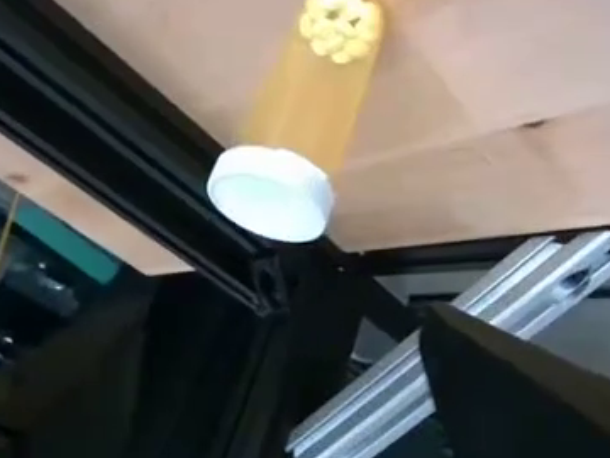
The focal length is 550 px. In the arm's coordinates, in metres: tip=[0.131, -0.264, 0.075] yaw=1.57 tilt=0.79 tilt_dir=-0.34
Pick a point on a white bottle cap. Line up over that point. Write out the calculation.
White bottle cap: at (266, 187)
Spot straight below the gripper: (339, 170)
Gap right in the picture ≈ -0.013 m
Gap up in the picture ≈ 0.007 m (as if seen from straight overhead; perspective puts the point's pixel below the landing spot)
Picture right, in the arm's axes = (cos(yaw), sin(yaw)) = (cos(1.57), sin(1.57)) = (0.001, 1.000)
Picture up, in the arm's axes = (-sin(yaw), cos(yaw)) = (-1.000, 0.001)
Move = gap right × picture right + gap up × picture up = -0.013 × (0.001, 1.000) + 0.007 × (-1.000, 0.001) = (-0.007, -0.013) m
New position = tip + move = (0.131, -0.264) + (-0.007, -0.013) = (0.124, -0.277) m
Distance to move = √((-0.007)² + (-0.013)²) = 0.015 m
Lined up already (within 0.02 m)? 0.015 < 0.02, so yes
